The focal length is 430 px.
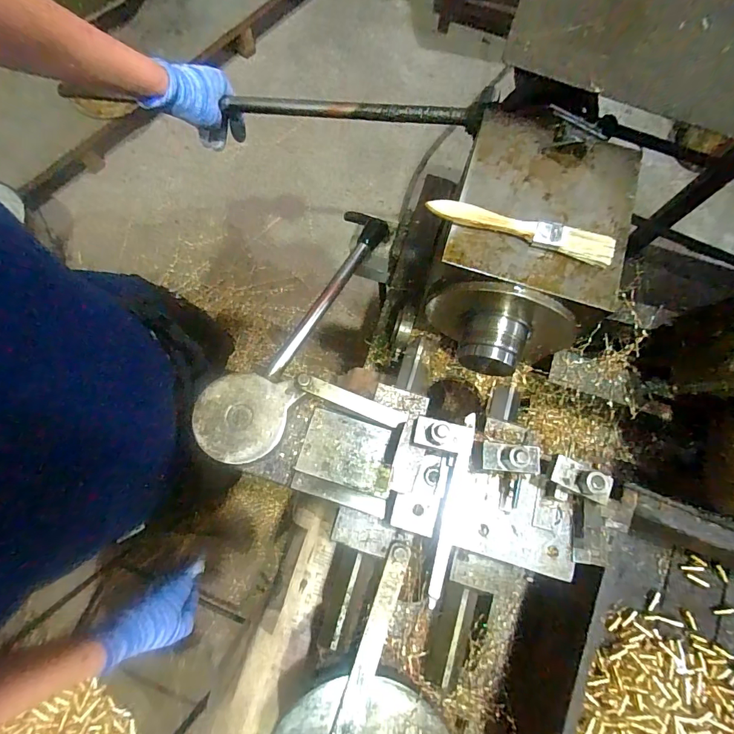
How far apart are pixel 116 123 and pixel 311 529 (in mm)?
1606

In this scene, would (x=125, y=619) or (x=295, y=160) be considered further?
(x=295, y=160)

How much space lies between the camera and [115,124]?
4.908 feet

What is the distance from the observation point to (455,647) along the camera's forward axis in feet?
1.49

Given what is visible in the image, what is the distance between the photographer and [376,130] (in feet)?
5.35

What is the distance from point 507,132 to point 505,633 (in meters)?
0.61

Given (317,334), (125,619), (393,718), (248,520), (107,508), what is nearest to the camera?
(107,508)

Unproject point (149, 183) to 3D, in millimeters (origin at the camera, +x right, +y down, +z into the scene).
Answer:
(-803, -678, 1592)

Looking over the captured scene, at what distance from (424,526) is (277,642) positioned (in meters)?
0.29

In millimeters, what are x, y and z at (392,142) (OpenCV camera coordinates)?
(95, -851, 1634)

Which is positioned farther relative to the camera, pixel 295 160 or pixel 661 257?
pixel 295 160

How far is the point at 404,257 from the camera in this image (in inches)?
28.90

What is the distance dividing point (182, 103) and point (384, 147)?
1.30m

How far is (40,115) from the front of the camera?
4.768 feet

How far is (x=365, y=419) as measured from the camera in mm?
479

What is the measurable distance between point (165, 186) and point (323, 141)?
0.61m

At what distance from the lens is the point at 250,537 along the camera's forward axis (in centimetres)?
125.3

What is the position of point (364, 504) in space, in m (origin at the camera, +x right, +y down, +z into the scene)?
(-0.003, 0.150, 0.471)

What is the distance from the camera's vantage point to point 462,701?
1.787ft

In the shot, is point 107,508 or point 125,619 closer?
point 107,508

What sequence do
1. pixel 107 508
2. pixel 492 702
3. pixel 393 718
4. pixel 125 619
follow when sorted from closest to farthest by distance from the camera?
pixel 107 508
pixel 393 718
pixel 125 619
pixel 492 702

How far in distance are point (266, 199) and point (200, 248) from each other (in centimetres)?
29.7

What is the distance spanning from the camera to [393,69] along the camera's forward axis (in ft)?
5.84
